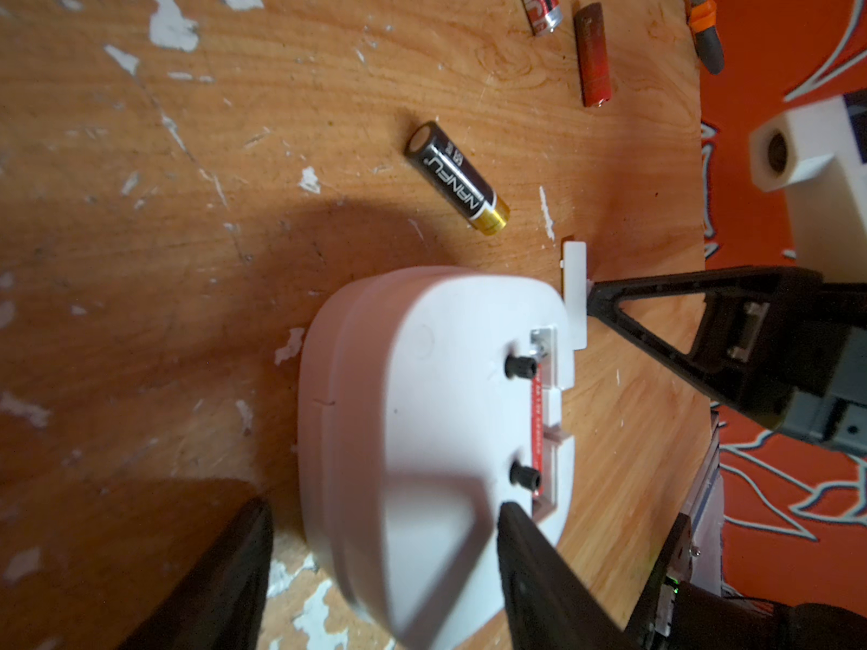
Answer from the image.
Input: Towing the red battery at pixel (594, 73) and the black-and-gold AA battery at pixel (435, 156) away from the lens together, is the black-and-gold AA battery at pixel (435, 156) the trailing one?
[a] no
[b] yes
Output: [b]
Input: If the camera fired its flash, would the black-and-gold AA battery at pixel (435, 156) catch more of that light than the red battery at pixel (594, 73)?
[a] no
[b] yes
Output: [b]
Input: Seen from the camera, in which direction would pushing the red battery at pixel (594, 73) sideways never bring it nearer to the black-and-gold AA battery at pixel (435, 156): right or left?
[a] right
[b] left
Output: [a]
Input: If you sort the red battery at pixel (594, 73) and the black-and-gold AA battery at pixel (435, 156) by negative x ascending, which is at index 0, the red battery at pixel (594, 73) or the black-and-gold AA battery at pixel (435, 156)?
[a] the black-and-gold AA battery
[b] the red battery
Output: [b]
